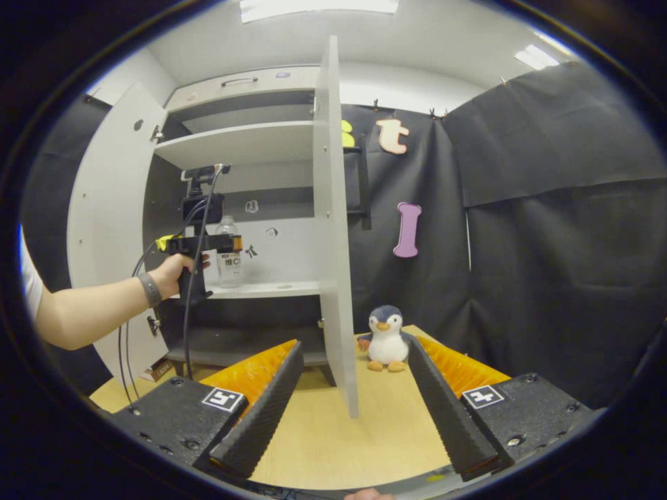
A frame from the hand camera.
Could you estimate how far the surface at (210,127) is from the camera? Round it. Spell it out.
Fifty-nine centimetres.
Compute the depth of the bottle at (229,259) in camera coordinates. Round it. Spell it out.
Fifty-three centimetres.
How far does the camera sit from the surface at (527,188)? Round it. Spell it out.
Sixty-three centimetres.
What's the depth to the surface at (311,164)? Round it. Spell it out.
Seventy-six centimetres.
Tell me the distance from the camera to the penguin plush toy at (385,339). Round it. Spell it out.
Sixty-seven centimetres.
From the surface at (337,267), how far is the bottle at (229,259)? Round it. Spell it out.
Thirty-nine centimetres.
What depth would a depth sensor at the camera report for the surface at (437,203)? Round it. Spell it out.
One hundred four centimetres.
